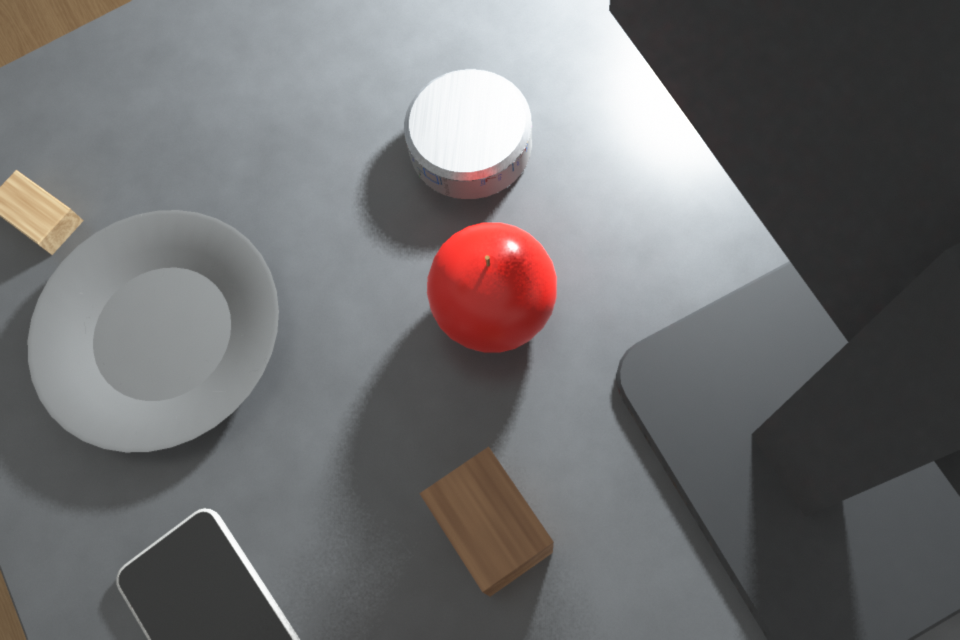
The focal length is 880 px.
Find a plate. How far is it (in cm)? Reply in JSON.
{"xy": [153, 331], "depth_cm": 58.1}
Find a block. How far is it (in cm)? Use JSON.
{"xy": [488, 522], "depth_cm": 46.2}
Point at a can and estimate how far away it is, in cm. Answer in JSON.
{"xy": [468, 134], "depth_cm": 57.8}
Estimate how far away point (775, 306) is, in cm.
55.0
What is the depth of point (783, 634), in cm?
48.7
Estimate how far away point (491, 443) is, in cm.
54.4
